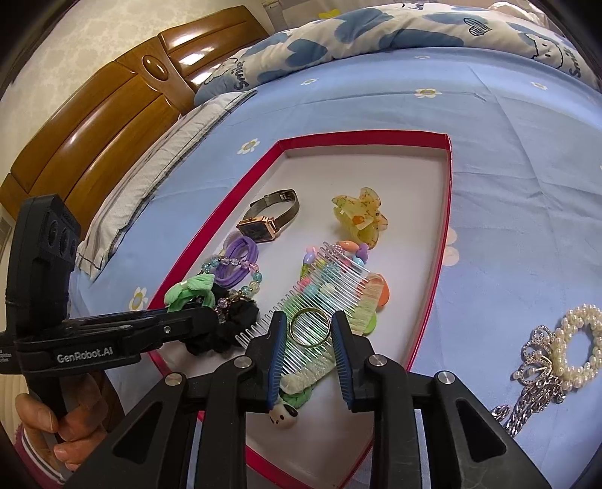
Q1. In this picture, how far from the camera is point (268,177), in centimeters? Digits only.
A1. 28.0

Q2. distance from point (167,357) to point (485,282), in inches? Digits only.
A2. 10.4

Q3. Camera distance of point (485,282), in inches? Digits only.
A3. 4.6

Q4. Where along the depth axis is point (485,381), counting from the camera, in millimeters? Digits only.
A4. 87

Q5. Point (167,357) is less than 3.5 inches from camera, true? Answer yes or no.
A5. No.

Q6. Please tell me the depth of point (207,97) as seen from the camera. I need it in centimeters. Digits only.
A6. 72.2

